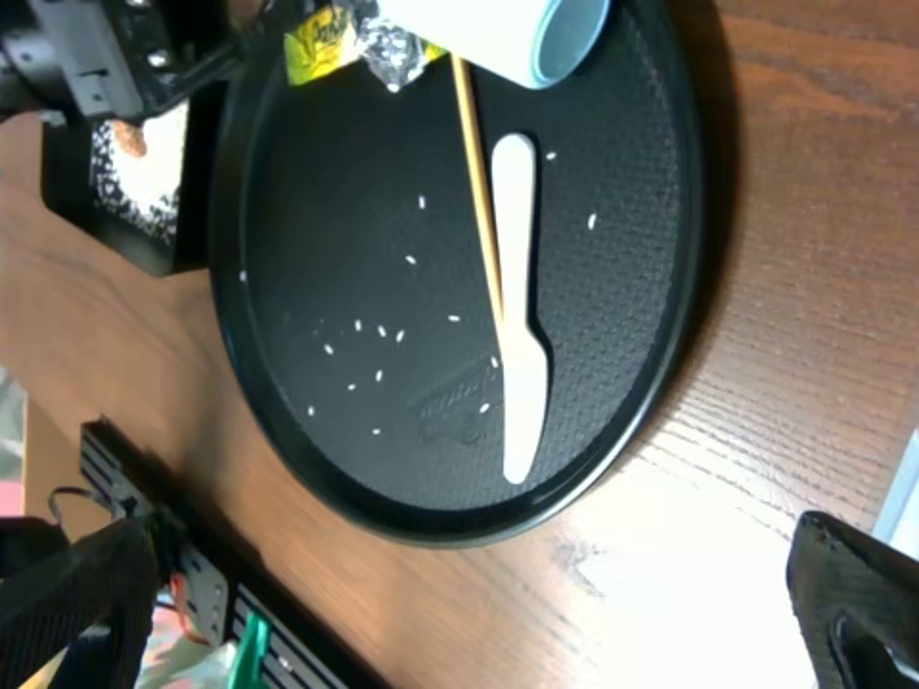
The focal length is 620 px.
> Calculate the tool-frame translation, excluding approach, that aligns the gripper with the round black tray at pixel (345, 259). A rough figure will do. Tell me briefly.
You'd move 8 centimetres left and 4 centimetres down.
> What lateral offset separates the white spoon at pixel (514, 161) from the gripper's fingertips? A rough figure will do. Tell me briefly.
It comes to 2 centimetres right.
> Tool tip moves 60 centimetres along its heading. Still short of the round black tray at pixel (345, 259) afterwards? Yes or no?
no
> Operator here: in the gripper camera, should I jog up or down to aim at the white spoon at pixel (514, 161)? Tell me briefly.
Up from the camera's view.
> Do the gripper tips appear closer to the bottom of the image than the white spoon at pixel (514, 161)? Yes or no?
Yes.
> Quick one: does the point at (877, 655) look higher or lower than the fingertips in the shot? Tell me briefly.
In the shot, the point at (877, 655) appears lower than the fingertips.
